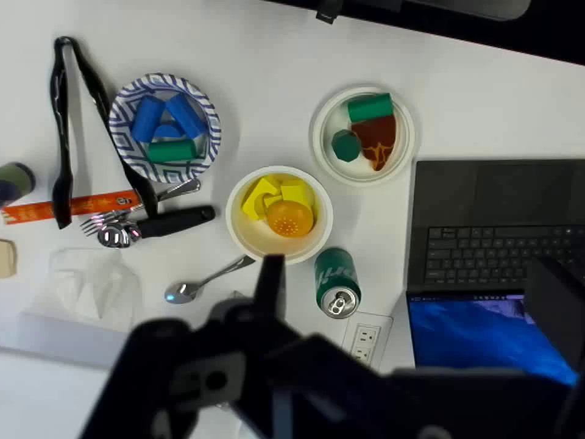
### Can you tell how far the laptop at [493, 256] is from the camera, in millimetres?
Roughly 736 millimetres.

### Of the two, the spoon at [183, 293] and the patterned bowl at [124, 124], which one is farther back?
That's the spoon.

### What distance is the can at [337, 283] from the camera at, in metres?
Maybe 0.616 metres.

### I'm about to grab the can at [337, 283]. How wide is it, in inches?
It's about 2.4 inches across.

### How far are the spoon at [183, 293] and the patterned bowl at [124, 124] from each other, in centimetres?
My estimate is 28.0 centimetres.

